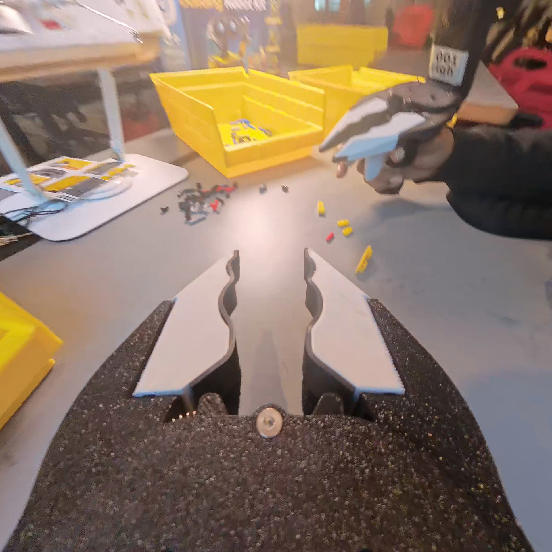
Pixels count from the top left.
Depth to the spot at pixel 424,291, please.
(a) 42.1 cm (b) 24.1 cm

(b) 24.1 cm

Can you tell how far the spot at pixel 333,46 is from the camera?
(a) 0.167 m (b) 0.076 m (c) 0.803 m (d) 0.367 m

(c) 0.803 m

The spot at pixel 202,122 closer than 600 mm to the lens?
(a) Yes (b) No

(a) Yes

